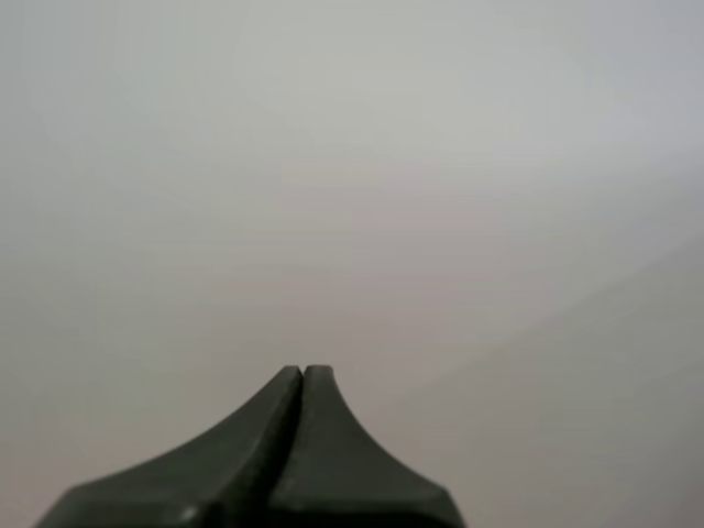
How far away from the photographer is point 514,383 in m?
0.46

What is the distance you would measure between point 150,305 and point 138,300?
1.6 cm

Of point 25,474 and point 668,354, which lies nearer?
point 668,354

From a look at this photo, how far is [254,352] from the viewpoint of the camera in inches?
19.68

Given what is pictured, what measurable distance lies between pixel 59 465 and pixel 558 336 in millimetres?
649

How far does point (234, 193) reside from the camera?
1.566 ft

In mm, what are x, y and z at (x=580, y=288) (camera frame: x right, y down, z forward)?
(235, 21, 441)

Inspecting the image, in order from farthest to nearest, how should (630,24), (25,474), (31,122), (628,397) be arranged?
(25,474)
(31,122)
(628,397)
(630,24)

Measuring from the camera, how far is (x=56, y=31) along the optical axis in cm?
48.2

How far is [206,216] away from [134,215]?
0.295 ft

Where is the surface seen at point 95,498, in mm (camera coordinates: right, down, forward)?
(-26, 24, 43)

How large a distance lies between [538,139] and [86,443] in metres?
0.66

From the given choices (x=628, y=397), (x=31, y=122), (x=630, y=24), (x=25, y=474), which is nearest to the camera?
(x=630, y=24)

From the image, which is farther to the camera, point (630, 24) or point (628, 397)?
point (628, 397)

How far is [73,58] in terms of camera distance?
0.48 m

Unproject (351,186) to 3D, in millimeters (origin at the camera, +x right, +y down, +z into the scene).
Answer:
(-4, -88, 459)

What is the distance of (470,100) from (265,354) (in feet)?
1.17

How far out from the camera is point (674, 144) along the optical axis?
0.41 m

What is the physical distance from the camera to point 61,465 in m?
0.56

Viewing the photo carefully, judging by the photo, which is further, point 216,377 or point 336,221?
point 216,377

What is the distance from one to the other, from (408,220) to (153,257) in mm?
302

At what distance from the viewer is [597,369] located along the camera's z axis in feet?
1.47

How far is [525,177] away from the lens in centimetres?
43.5
